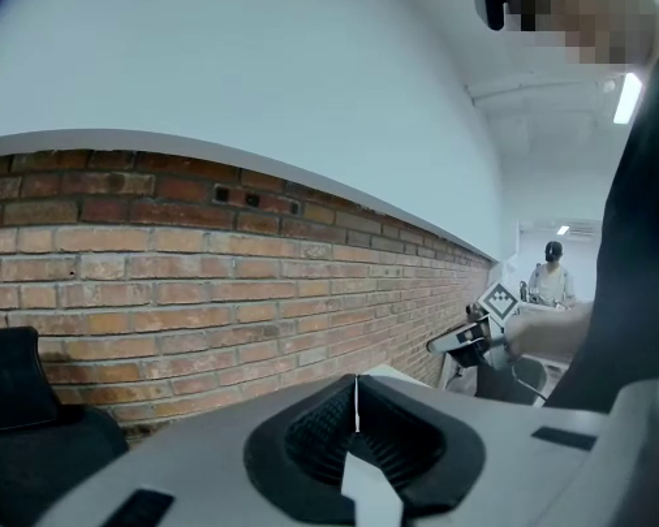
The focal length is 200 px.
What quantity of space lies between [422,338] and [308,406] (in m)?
1.27

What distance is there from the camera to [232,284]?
1.538ft

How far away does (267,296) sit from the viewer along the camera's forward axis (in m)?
0.52

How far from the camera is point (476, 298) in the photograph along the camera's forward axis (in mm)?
1952

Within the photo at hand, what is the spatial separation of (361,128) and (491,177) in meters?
2.12

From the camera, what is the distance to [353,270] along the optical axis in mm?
711

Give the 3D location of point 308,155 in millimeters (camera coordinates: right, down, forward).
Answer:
(-50, -239, 411)

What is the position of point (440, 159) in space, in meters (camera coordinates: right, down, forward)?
(0.526, -0.521, 0.817)

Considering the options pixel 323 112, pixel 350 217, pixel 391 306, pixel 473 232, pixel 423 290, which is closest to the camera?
pixel 323 112

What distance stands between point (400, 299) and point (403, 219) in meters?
0.40

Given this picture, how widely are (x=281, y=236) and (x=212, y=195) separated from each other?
20.2 cm

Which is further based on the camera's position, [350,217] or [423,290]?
[423,290]

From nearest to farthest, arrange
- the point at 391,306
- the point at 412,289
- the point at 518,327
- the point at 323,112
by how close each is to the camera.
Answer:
the point at 518,327 < the point at 323,112 < the point at 391,306 < the point at 412,289

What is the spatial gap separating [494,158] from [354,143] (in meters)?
2.60

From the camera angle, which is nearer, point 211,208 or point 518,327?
point 518,327

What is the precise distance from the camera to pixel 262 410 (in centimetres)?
6.7

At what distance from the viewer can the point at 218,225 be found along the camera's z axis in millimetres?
442

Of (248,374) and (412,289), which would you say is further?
(412,289)

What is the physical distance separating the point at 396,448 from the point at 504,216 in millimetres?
3459

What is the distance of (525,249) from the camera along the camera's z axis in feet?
11.49

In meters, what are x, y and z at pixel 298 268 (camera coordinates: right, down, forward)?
(-0.090, 0.015, 0.578)

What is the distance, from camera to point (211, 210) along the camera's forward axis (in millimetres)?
430

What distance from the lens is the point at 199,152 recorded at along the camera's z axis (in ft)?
1.10
